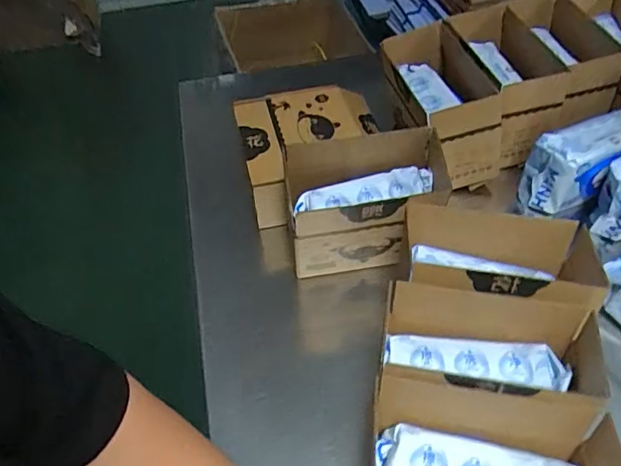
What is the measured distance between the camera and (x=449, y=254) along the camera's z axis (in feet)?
1.959

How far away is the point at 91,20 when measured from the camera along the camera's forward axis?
233.8 cm

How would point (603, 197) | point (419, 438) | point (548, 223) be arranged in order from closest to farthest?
point (419, 438) < point (548, 223) < point (603, 197)

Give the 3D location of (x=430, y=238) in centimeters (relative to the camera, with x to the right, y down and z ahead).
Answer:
(14.1, 0.6, 60.7)

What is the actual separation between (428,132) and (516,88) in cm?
16.5

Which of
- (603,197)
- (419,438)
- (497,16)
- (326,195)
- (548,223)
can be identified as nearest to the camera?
(419,438)

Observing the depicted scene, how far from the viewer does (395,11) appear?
1350 millimetres

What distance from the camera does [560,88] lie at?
29.04 inches

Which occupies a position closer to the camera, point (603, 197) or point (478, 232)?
point (478, 232)

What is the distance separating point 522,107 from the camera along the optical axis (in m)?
0.739

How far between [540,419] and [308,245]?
0.317 m

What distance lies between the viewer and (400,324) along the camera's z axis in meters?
0.538

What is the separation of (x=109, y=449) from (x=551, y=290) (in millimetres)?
399

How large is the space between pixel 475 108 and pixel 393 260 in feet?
0.741

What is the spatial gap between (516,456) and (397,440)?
0.345 feet

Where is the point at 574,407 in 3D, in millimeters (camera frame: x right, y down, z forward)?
(219, 144, 426)

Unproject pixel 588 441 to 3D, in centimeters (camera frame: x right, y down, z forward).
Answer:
(24.6, 18.4, 45.2)

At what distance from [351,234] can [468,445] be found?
27.1 cm

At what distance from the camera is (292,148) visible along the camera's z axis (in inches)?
25.20

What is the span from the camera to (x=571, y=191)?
74.3 centimetres

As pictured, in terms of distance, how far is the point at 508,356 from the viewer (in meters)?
0.501

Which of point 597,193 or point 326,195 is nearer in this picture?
point 326,195

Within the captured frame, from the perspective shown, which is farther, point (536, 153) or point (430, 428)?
point (536, 153)
